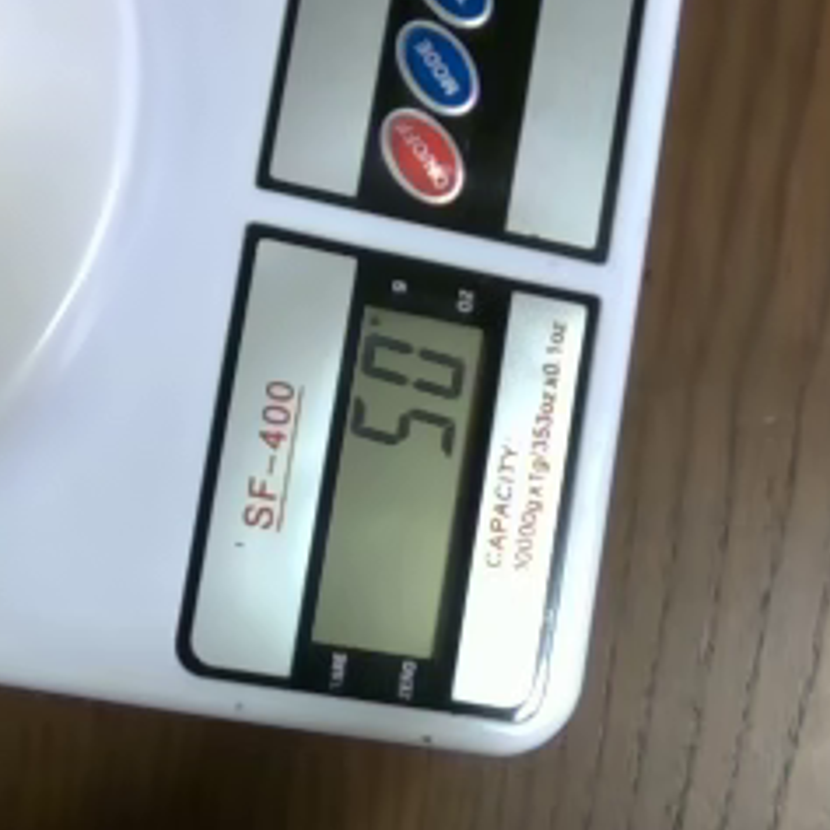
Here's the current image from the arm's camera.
Question: From this photo, how wide is the display at pixel <411, 397>? I need it in millimeters.
Answer: 19

